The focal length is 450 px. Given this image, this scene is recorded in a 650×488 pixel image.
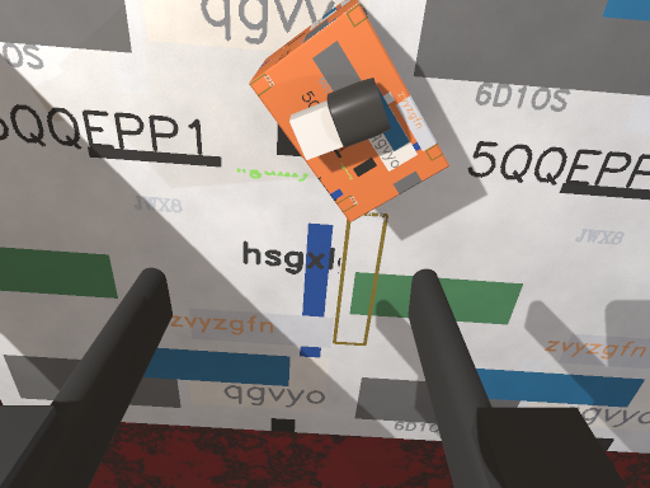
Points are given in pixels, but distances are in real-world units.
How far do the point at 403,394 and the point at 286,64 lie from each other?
283mm

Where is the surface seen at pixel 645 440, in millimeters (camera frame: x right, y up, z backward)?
(282, -172, -398)

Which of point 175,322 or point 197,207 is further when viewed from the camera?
point 175,322

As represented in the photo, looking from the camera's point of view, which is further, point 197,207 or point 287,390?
point 287,390

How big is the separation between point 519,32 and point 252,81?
0.461 ft

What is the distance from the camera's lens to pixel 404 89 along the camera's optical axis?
0.186 metres

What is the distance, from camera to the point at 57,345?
346 mm

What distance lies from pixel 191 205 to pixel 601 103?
0.242 m

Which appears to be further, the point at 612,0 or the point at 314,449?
the point at 314,449

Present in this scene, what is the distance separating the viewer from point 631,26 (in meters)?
0.226

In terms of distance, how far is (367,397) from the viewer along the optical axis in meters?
0.373

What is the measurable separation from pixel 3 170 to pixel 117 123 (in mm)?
81

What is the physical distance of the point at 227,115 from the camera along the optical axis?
251mm

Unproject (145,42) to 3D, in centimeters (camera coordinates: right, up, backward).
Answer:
(-9.2, 10.3, -23.2)

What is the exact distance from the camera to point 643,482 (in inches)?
70.23

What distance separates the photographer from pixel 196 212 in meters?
0.284

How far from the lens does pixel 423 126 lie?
194 mm
